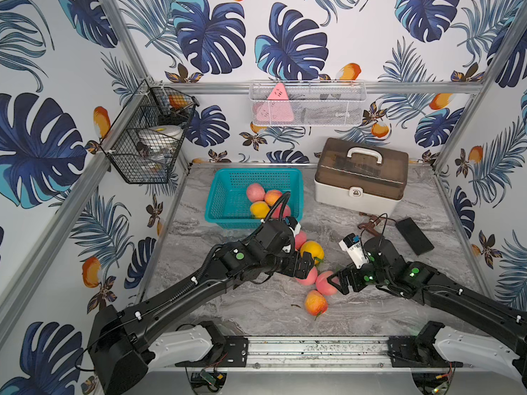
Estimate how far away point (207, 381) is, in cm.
72.9
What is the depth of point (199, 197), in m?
1.14
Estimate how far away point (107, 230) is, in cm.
76.5
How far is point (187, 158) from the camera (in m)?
1.24
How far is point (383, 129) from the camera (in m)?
1.13
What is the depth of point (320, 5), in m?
0.77
